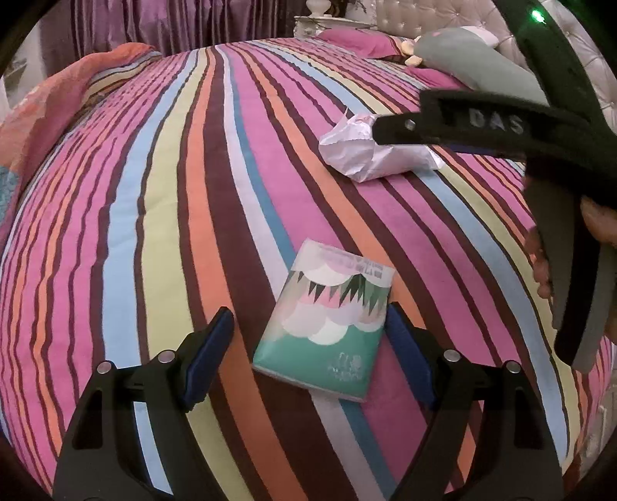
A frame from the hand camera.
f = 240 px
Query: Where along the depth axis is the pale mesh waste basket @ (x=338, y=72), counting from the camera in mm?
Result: no pale mesh waste basket in this image
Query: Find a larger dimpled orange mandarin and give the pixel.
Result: not in this picture
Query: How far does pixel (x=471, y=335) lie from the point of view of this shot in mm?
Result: about 117 mm
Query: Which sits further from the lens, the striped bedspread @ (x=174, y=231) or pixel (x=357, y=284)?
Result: the striped bedspread @ (x=174, y=231)
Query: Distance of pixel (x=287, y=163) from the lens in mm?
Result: about 187 mm
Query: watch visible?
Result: no
